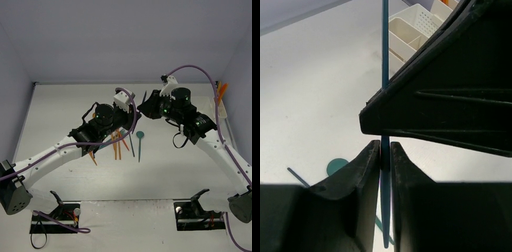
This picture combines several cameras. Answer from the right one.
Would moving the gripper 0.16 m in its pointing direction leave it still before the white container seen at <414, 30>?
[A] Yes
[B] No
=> [A]
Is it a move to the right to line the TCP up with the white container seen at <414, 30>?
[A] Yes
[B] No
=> [A]
